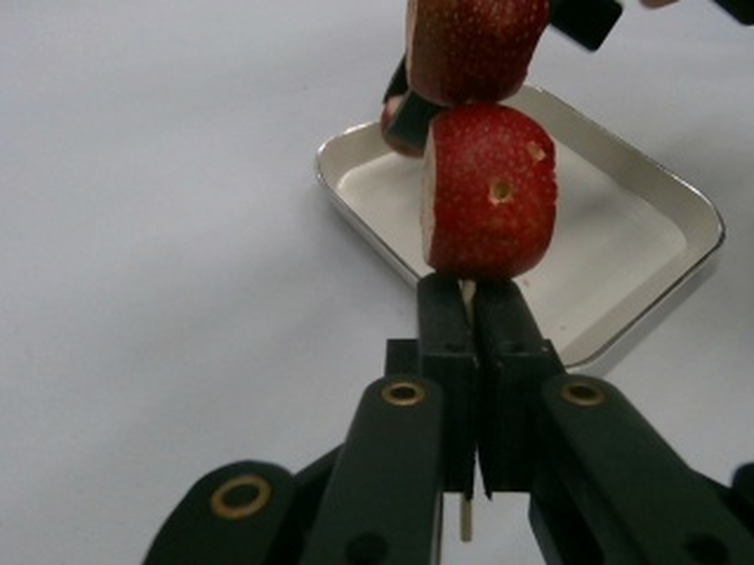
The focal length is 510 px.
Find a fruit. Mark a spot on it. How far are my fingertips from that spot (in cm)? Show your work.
Where the fingertips would meet: pixel (456, 311), depth: about 11.2 cm
Fruit: pixel (488, 213), depth: about 9.0 cm
Forward = object depth - fingertip depth = 9.0 - 11.2 = -2.2 cm
Right of the fingertips: about 0.4 cm
Down from the fingertips: about -1.9 cm
Straight-line distance = sqrt(forward^2 + right^2 + down^2) = sqrt((-2.2)^2 + 0.4^2 + (-1.9)^2) = 2.9 cm
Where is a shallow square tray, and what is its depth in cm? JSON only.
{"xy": [639, 231], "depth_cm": 24.6}
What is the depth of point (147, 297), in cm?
19.0
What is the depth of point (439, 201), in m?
0.092
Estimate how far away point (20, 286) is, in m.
0.187
